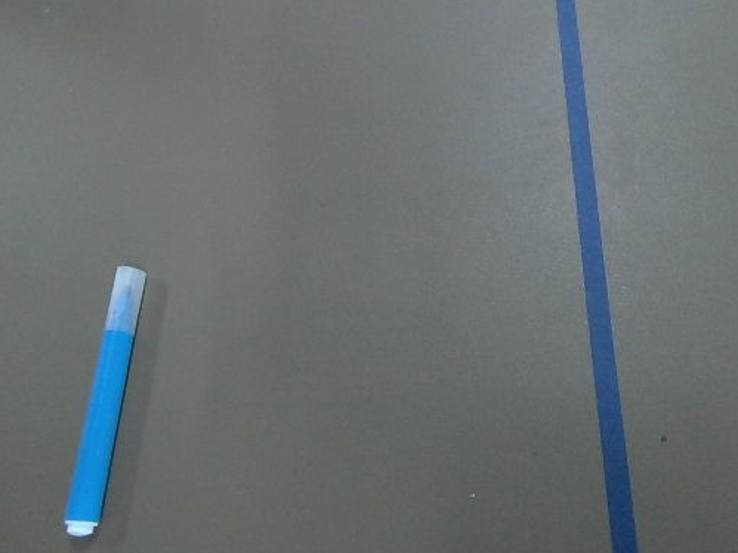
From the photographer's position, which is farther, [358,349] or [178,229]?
[178,229]

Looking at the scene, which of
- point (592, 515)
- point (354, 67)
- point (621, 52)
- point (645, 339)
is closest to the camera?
point (592, 515)

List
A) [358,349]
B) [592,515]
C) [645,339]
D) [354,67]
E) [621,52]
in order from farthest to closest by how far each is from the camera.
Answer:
1. [354,67]
2. [621,52]
3. [358,349]
4. [645,339]
5. [592,515]

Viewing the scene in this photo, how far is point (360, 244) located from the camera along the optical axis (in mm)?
354

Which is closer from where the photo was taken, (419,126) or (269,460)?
(269,460)

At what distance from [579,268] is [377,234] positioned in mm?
102

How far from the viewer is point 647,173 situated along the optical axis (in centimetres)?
33.7

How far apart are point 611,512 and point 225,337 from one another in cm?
19.9

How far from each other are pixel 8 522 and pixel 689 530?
1.035 feet

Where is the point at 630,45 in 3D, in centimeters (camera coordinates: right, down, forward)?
(14.1, -12.5, 36.6)

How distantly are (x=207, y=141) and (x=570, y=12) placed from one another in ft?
0.717

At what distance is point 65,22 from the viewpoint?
457 millimetres

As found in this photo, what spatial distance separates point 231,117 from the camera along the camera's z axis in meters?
0.402

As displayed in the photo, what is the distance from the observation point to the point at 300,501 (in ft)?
1.025

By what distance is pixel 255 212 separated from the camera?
1.228ft

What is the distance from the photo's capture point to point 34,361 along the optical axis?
367 mm

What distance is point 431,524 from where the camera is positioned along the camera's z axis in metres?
0.298

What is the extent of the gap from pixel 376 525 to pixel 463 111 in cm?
21.7

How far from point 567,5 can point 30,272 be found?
34.0 cm

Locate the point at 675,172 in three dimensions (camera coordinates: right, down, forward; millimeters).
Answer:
(151, -51, 335)

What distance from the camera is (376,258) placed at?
35.0 cm

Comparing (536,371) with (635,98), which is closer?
(536,371)

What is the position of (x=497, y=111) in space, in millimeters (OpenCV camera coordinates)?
(69, -89, 367)
